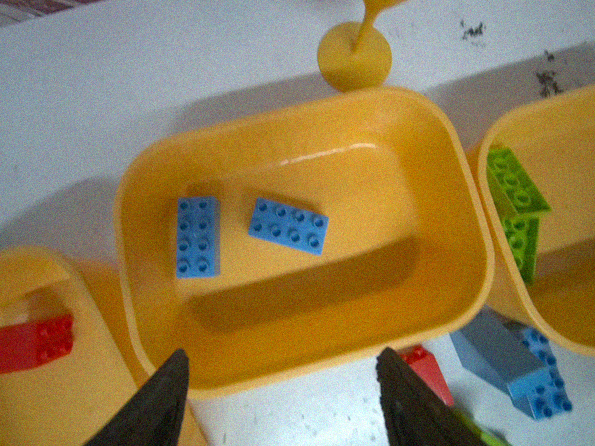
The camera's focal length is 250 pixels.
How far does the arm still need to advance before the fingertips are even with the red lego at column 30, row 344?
Approx. 6.9 centimetres.

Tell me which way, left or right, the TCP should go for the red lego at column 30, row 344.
Left.

